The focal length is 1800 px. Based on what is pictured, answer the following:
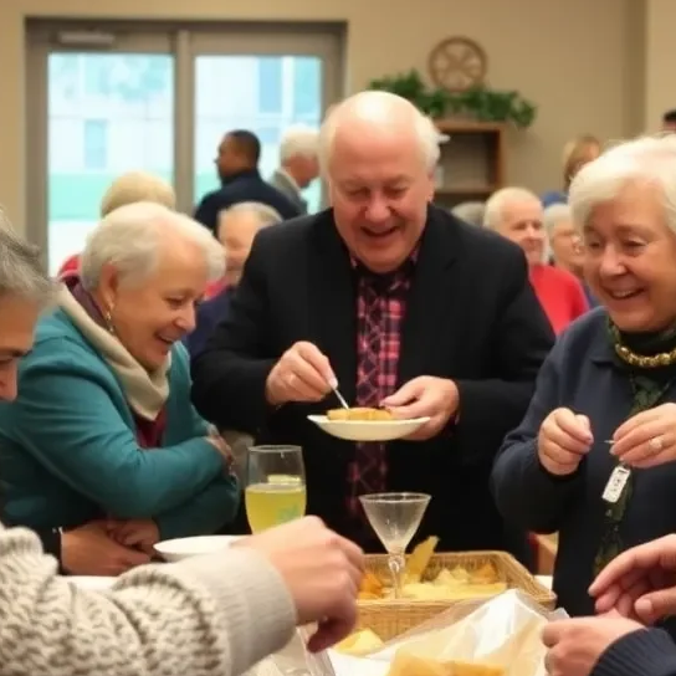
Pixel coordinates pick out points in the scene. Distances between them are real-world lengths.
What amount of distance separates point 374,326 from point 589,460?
675 mm

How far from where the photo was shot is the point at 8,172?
991 cm

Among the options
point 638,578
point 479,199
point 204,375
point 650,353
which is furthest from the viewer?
point 479,199

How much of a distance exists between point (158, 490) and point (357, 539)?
350 millimetres

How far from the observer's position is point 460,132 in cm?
1015

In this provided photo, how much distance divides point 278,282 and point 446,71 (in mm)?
7077

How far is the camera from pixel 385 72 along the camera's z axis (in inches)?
398

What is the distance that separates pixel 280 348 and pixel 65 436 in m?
0.46

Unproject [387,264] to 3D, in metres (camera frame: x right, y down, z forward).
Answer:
(0.09, -0.13, 3.19)

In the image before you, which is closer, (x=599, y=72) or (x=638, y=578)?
(x=638, y=578)

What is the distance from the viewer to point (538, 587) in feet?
8.50

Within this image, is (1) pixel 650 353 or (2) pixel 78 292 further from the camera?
(2) pixel 78 292

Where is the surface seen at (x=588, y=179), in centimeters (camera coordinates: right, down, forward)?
(38, -24, 271)

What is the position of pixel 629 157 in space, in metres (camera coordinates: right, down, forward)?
(0.44, -0.27, 2.70)

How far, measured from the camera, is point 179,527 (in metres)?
3.14

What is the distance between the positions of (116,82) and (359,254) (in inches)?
289

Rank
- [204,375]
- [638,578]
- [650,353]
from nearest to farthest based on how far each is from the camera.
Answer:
[638,578] → [650,353] → [204,375]

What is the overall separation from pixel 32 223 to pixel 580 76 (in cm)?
321

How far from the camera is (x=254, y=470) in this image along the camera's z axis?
264 cm

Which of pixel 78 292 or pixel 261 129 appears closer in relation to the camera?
pixel 78 292

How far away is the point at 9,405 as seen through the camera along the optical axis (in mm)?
3031

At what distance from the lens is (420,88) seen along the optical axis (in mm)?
9949

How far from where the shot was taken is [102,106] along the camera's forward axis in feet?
33.8
